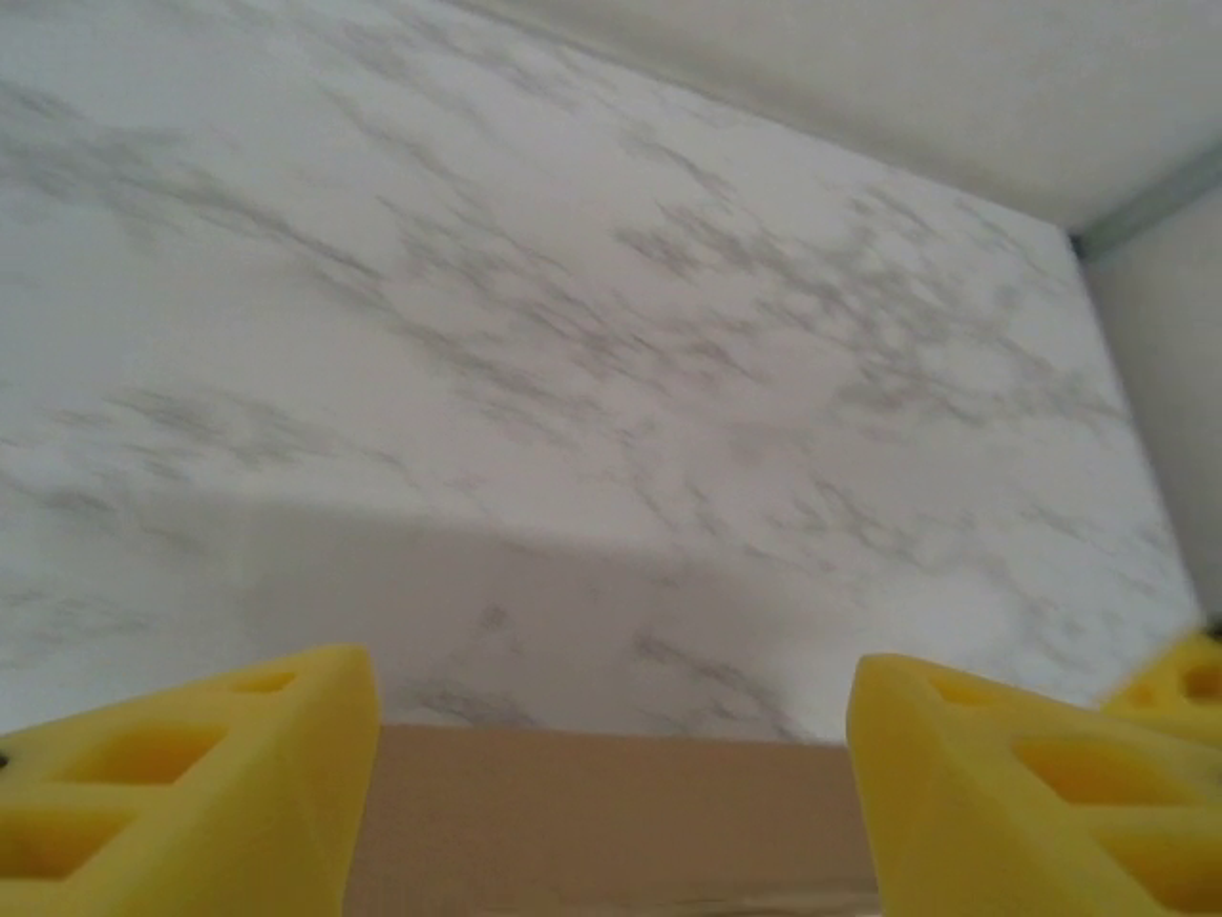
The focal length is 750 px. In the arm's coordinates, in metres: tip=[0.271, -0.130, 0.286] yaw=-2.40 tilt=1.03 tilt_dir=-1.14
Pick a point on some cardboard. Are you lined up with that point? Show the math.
Cardboard: at (485, 820)
Where the gripper would land if lowered vertically: (413, 741)
Offset right in the picture ~ 0.018 m
Offset up in the picture ~ -0.018 m
Picture right, in the arm's axes = (cos(yaw), sin(yaw)) = (cos(-2.40), sin(-2.40)) = (-0.737, -0.675)
Picture up, in the arm's axes = (-sin(yaw), cos(yaw)) = (0.675, -0.737)
Move = offset right * picture right + offset up * picture up = 0.018 * (-0.737, -0.675) + (-0.018) * (0.675, -0.737) = (-0.025, 0.001) m
New position = tip + move = (0.271, -0.130) + (-0.025, 0.001) = (0.246, -0.129) m
Distance to move = sqrt((-0.025)**2 + 0.001**2) = 0.025 m
Lined up (within 0.02 m)? 0.025 >= 0.02, so no
